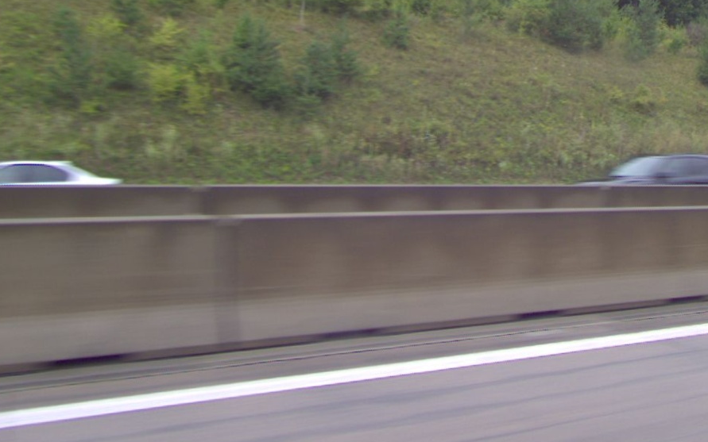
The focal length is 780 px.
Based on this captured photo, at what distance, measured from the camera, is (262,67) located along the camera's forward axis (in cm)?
3380

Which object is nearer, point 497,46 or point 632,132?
point 632,132

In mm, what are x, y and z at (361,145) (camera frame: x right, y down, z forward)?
(396, -3019, 32713)

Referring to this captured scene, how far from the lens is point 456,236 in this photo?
7400 mm

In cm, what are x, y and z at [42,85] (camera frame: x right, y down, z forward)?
(-1131, -488, 3047)

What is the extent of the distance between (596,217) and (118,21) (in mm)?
30972

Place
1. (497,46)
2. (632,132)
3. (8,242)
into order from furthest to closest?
(497,46) > (632,132) > (8,242)

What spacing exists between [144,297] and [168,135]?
23.9m

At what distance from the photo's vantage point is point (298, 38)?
38587mm

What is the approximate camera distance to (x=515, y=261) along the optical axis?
7.63 meters

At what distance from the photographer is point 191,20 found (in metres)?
37.3

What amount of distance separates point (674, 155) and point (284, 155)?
2135 centimetres

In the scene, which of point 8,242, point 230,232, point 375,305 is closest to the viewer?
point 8,242

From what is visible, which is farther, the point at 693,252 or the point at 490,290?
the point at 693,252

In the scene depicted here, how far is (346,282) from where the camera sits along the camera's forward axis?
22.7 ft

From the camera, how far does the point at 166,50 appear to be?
34.4 m

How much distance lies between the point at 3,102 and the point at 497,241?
25.7 m

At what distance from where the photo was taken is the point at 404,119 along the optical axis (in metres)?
35.0

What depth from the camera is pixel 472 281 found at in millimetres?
7458

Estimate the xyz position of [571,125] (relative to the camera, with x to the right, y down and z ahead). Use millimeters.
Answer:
(11220, -4671, 39042)

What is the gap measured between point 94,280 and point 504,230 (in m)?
3.65

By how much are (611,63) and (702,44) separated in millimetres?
8517
